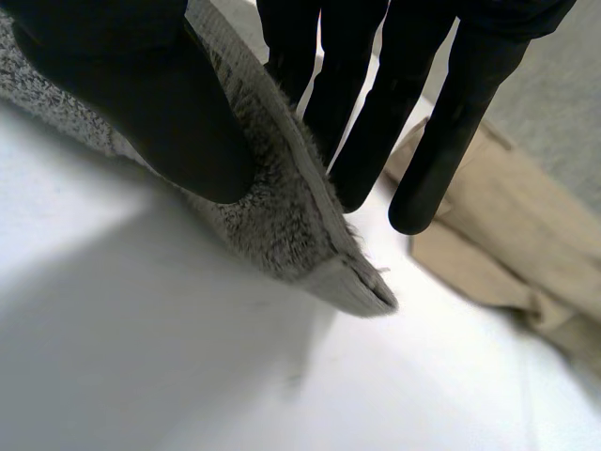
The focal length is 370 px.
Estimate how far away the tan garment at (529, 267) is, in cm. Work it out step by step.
Actual span ≈ 8.8 cm
Endpoints: (506, 307), (572, 197)
Apparent span = √((572 − 506)² + (307 − 197)²) = 128 px
Distance = focal length × actual span / apparent span = 370 × 8.8 / 128 = 25.4 cm
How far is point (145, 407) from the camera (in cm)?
11.5
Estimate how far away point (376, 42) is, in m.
0.62
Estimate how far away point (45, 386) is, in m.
0.10
